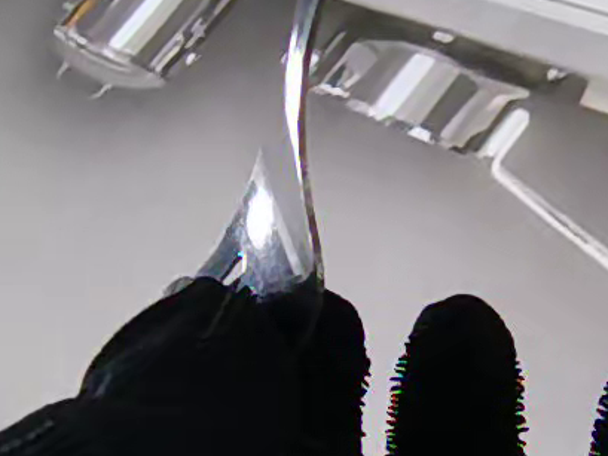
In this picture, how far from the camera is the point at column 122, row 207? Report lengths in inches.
~18.2 inches.
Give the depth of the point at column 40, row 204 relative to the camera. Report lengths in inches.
~19.6 inches.
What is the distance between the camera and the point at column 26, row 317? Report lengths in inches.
~18.0 inches.
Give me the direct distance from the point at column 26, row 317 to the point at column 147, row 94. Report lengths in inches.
~5.8 inches.
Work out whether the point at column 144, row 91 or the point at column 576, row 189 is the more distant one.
The point at column 144, row 91.
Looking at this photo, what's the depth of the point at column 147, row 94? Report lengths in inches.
~19.8 inches.
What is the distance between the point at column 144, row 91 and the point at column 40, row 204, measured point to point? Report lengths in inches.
~3.5 inches.
